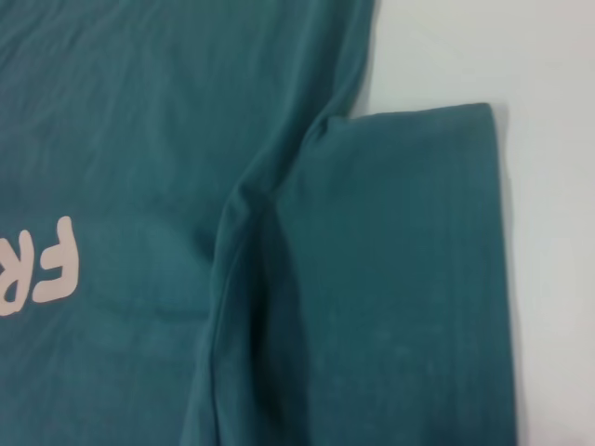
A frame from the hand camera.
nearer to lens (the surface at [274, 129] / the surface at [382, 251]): the surface at [382, 251]
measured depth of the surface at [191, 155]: 12.1 in
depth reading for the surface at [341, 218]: 9.9 in
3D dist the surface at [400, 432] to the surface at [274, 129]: 6.0 in
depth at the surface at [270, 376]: 9.4 in
